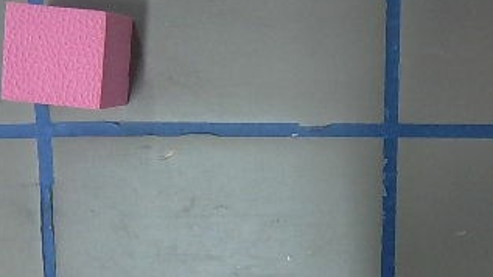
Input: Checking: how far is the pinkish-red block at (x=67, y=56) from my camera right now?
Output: 438 mm
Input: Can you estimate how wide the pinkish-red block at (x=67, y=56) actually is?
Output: 78 mm
